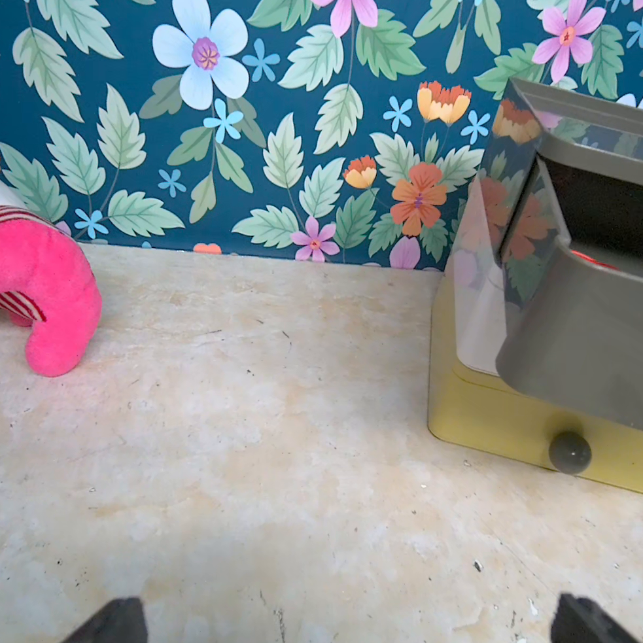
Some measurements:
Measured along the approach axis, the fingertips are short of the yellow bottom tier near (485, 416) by 22 centimeters.
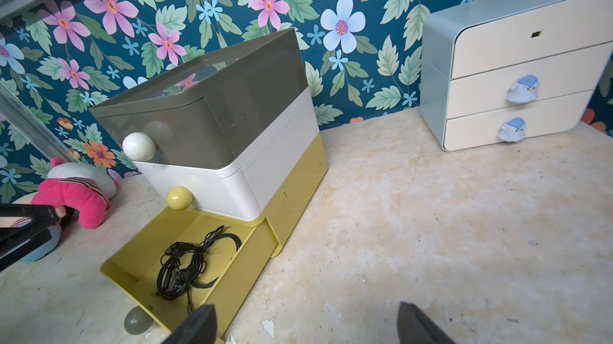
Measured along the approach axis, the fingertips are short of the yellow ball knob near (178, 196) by 18 centimeters.
